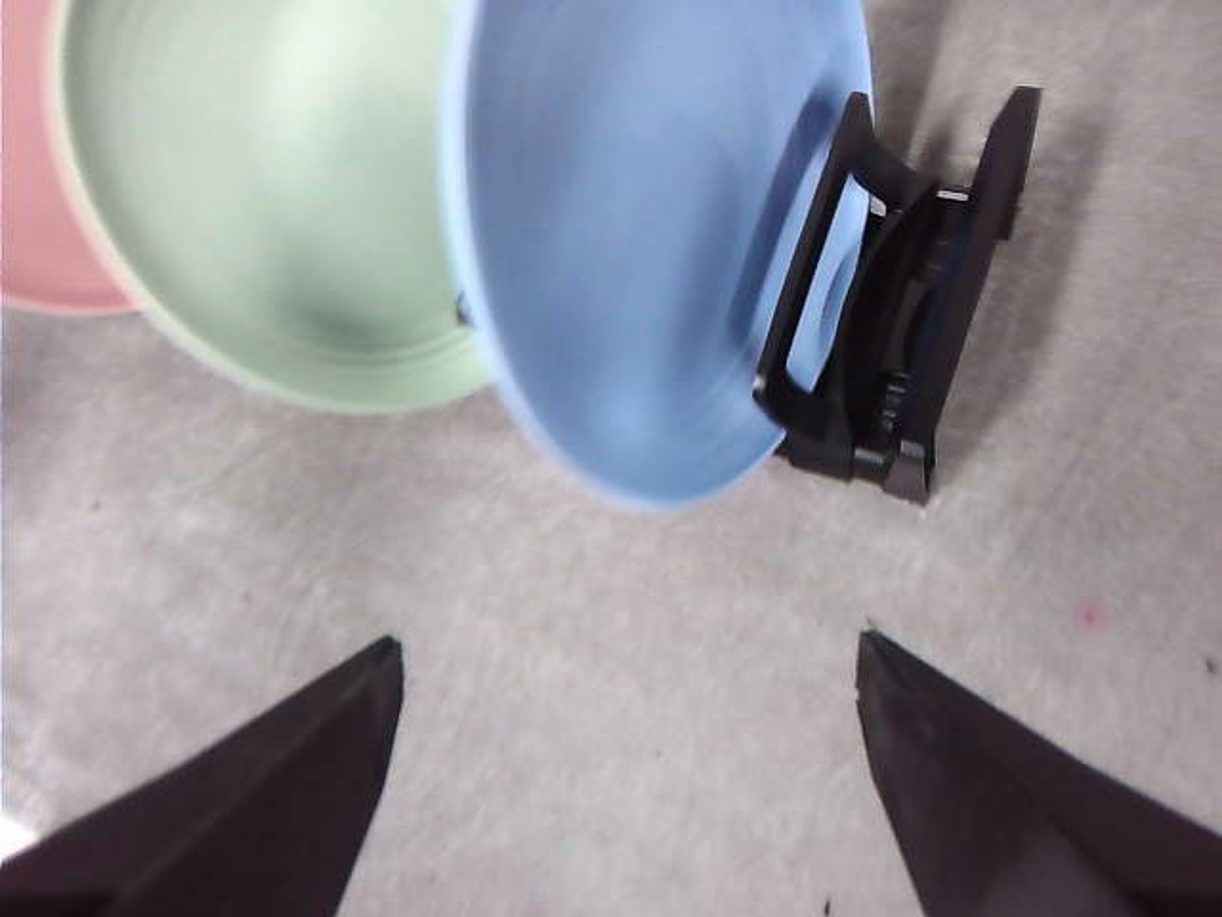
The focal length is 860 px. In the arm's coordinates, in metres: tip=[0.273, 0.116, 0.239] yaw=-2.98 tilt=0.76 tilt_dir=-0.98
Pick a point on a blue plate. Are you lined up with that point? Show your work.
Blue plate: pixel (634, 144)
Where the gripper would land, going straight down: (837, 704)
Gap right in the picture ≈ -0.027 m
Gap up in the picture ≈ 0.145 m
Picture right, in the arm's axes = (cos(yaw), sin(yaw)) = (cos(-2.98), sin(-2.98)) = (-0.987, -0.161)
Picture up, in the arm's axes = (-sin(yaw), cos(yaw)) = (0.161, -0.987)
Move = gap right × picture right + gap up × picture up = -0.027 × (-0.987, -0.161) + 0.145 × (0.161, -0.987) = (0.050, -0.139) m
New position = tip + move = (0.273, 0.116) + (0.050, -0.139) = (0.323, -0.023) m
Length of the move = √(0.050² + (-0.139)²) = 0.148 m
Lined up (within 0.02 m)? 0.148 ≥ 0.02, so no
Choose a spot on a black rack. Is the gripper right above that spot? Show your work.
Black rack: pixel (867, 419)
Where the gripper would land, going straight down: (837, 704)
Gap right in the picture ≈ 0.021 m
Gap up in the picture ≈ 0.098 m
Picture right, in the arm's axes = (cos(yaw), sin(yaw)) = (cos(-2.98), sin(-2.98)) = (-0.987, -0.161)
Picture up, in the arm's axes = (-sin(yaw), cos(yaw)) = (0.161, -0.987)
Move = gap right × picture right + gap up × picture up = 0.021 × (-0.987, -0.161) + 0.098 × (0.161, -0.987) = (-0.005, -0.100) m
New position = tip + move = (0.273, 0.116) + (-0.005, -0.100) = (0.268, 0.016) m
Length of the move = √((-0.005)² + (-0.100)²) = 0.100 m
Lined up (within 0.02 m)? 0.100 ≥ 0.02, so no
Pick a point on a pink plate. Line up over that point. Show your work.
Pink plate: pixel (52, 272)
Where the gripper would land, going straight down: (837, 704)
Gap right in the picture ≈ -0.327 m
Gap up in the picture ≈ 0.186 m
Picture right, in the arm's axes = (cos(yaw), sin(yaw)) = (cos(-2.98), sin(-2.98)) = (-0.987, -0.161)
Picture up, in the arm's axes = (-sin(yaw), cos(yaw)) = (0.161, -0.987)
Move = gap right × picture right + gap up × picture up = -0.327 × (-0.987, -0.161) + 0.186 × (0.161, -0.987) = (0.353, -0.131) m
New position = tip + move = (0.273, 0.116) + (0.353, -0.131) = (0.626, -0.015) m
Length of the move = √(0.353² + (-0.131)²) = 0.377 m
Lined up before the move (within 0.02 m)? 0.377 ≥ 0.02, so no
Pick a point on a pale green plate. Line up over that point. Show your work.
Pale green plate: pixel (249, 144)
Where the gripper would land, going straight down: (837, 704)
Gap right in the picture ≈ -0.181 m
Gap up in the picture ≈ 0.192 m
Picture right, in the arm's axes = (cos(yaw), sin(yaw)) = (cos(-2.98), sin(-2.98)) = (-0.987, -0.161)
Picture up, in the arm's axes = (-sin(yaw), cos(yaw)) = (0.161, -0.987)
Move = gap right × picture right + gap up × picture up = -0.181 × (-0.987, -0.161) + 0.192 × (0.161, -0.987) = (0.210, -0.160) m
New position = tip + move = (0.273, 0.116) + (0.210, -0.160) = (0.483, -0.044) m
Length of the move = √(0.210² + (-0.160)²) = 0.264 m
Lined up before the move (within 0.02 m)? 0.264 ≥ 0.02, so no
